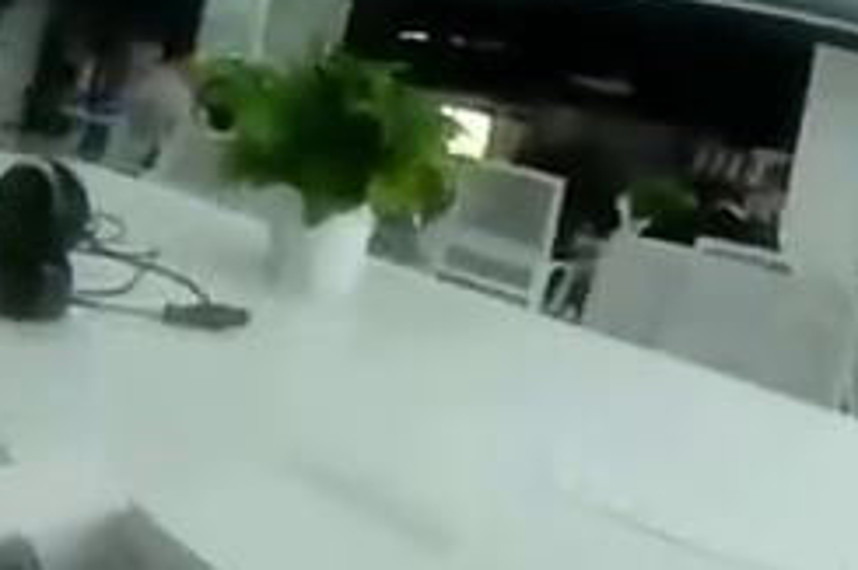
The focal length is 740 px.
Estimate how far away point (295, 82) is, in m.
0.903
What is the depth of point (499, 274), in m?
2.882
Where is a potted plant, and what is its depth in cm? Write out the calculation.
Position in the image: (344, 141)
Opposite edges: (258, 187), (437, 107)
Span in the image = √((437 - 258)² + (187 - 107)²) = 196 px
Real span ≈ 24.6 cm
Depth = focal length · real span / span in the image = 740 · 24.6 / 196 = 92.9 cm
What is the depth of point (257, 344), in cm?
69.4
